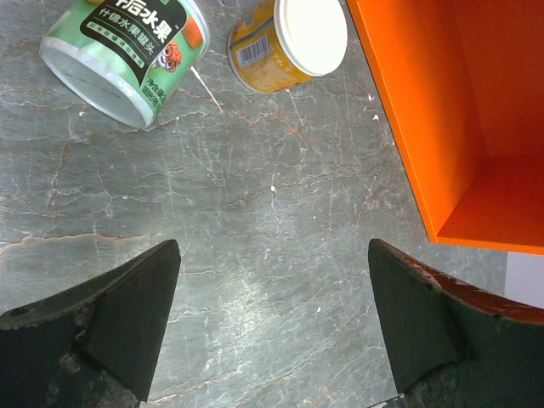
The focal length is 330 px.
How far in front of the end effector tip, along its axis, is the can at (286, 42)?
(a) 28.5 centimetres
(b) 14.3 centimetres
(c) 56.5 centimetres
(d) 112.1 centimetres
Answer: b
In which direction and by how much should the end effector translate sideways to align with the can at (286, 42)?
Answer: right 1.0 centimetres
